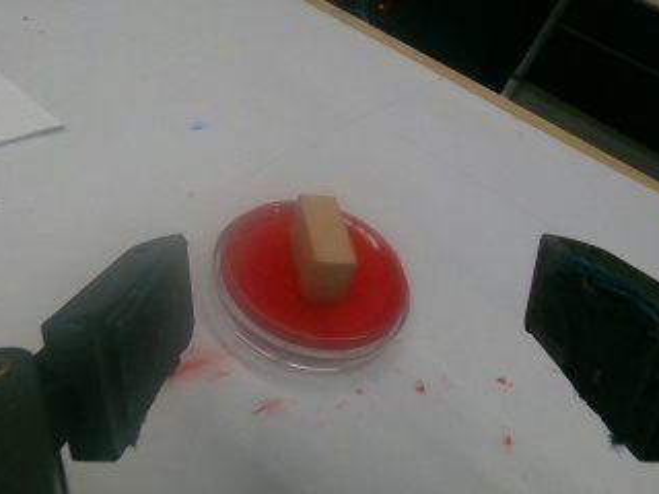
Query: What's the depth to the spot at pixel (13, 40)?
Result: About 0.255 m.
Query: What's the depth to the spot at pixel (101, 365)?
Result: About 0.064 m.
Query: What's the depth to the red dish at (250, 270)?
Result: About 0.164 m.
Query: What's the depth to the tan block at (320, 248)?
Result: About 0.152 m.
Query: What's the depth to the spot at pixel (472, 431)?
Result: About 0.163 m.
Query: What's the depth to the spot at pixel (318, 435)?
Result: About 0.144 m.
